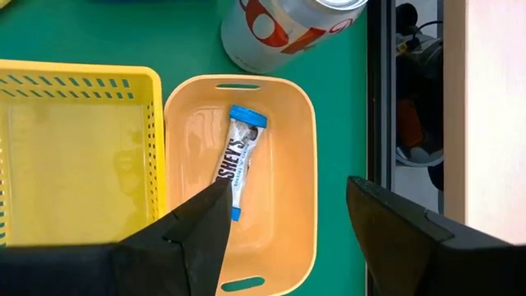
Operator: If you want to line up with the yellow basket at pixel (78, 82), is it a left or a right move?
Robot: left
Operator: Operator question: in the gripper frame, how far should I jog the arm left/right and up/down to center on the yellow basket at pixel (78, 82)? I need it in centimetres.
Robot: 12.2cm to the left, 3.6cm up
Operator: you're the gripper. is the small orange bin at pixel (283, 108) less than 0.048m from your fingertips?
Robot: no
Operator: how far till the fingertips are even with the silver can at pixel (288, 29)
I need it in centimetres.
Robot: 6.2cm
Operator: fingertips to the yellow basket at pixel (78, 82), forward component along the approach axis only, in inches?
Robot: 2.7in
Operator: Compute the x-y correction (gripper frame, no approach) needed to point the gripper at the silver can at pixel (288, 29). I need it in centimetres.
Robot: 0.4cm to the right, 6.5cm up
